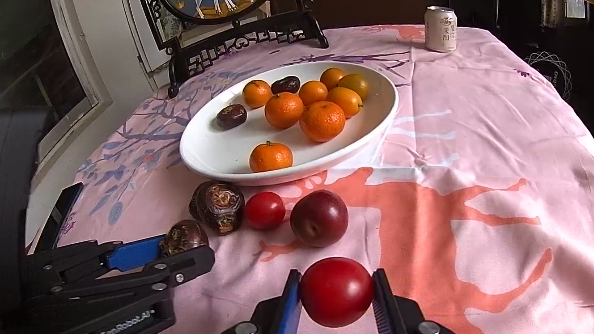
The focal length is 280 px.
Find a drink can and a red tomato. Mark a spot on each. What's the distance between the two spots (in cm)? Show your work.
Drink can: at (442, 21), depth ≈ 39.8 cm
Red tomato: at (335, 288), depth ≈ 10.5 cm
Difference across the image ≈ 42.5 cm
Depth difference = 39.8 − 10.5 = 29.3 cm
Distance = √(difference across the image² + depth difference²) = √(42.5² + 29.3²) = 51.6 cm
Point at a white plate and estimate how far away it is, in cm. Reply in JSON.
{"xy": [213, 153], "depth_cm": 29.2}
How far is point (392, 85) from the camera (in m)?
0.286
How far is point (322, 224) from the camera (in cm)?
17.9
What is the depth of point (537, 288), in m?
0.144
